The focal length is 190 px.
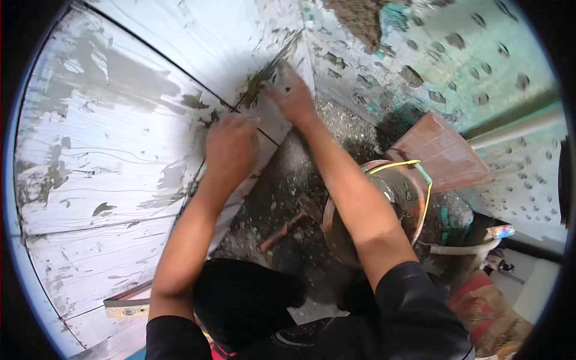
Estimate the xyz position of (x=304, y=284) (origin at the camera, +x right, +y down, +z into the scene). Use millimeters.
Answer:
(60, 392, 635)

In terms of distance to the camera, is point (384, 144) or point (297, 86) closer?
point (297, 86)

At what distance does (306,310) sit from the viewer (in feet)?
2.053

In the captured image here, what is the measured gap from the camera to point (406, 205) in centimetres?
47.1

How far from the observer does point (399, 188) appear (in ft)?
1.571

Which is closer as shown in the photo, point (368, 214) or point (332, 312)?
point (368, 214)

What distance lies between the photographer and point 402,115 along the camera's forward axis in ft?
1.361

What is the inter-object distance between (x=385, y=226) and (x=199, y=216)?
0.921ft

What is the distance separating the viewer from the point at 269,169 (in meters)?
0.690

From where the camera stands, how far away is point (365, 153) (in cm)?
62.3

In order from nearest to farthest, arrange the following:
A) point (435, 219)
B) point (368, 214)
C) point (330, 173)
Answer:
1. point (368, 214)
2. point (330, 173)
3. point (435, 219)

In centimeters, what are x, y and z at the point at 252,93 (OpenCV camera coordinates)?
(-7.5, -18.0, 33.9)

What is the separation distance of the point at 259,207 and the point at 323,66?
53.2 centimetres

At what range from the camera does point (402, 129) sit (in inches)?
18.59

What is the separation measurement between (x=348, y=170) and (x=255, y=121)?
169 mm

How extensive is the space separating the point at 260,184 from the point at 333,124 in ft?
1.165

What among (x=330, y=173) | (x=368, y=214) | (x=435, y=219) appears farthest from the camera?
(x=435, y=219)

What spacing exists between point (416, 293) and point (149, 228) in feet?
1.463

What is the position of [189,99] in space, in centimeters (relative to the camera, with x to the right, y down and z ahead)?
(-14.5, -12.0, 22.1)

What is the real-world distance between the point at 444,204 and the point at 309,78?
2.306ft

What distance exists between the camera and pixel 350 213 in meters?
0.287

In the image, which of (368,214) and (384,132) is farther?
(384,132)

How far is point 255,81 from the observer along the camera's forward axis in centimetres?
32.3
